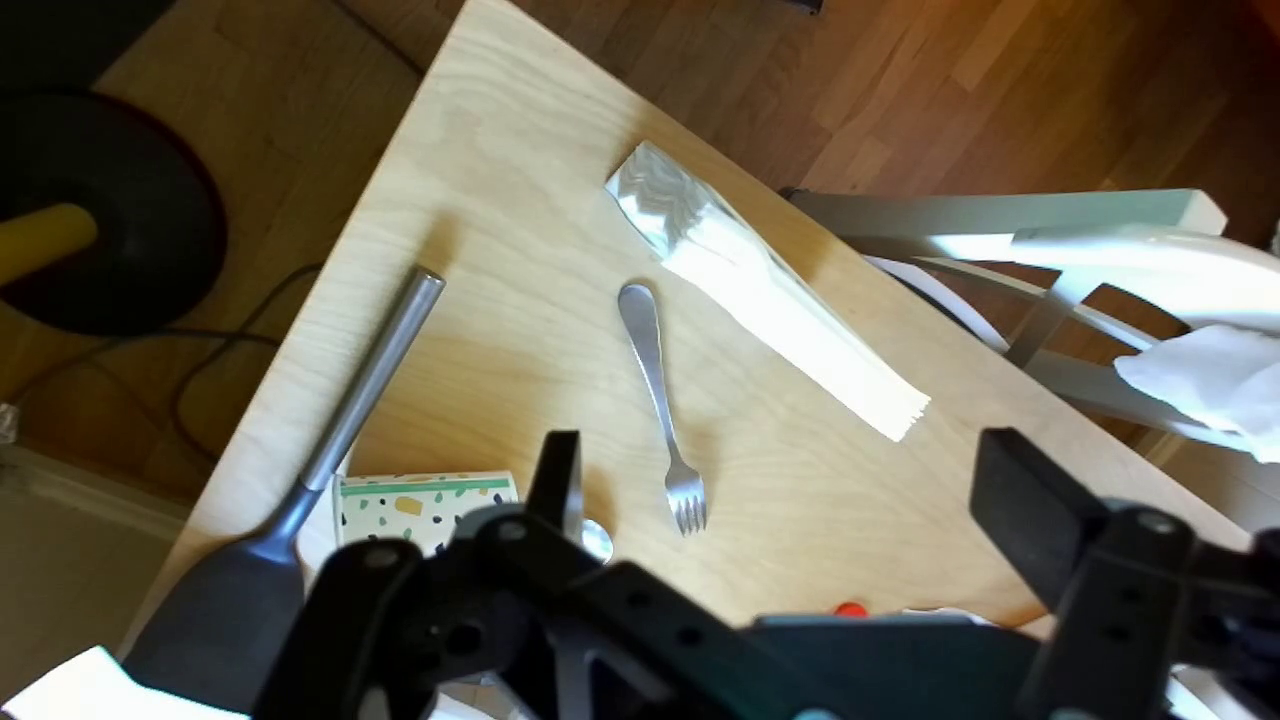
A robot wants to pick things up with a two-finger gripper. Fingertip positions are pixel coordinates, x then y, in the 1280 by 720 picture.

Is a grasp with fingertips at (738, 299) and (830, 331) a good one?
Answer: No

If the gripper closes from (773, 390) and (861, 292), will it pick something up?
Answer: Yes

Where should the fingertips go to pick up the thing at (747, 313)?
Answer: [[746, 354], [825, 276]]

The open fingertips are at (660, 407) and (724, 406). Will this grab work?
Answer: No

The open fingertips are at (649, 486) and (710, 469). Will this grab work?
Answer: Yes

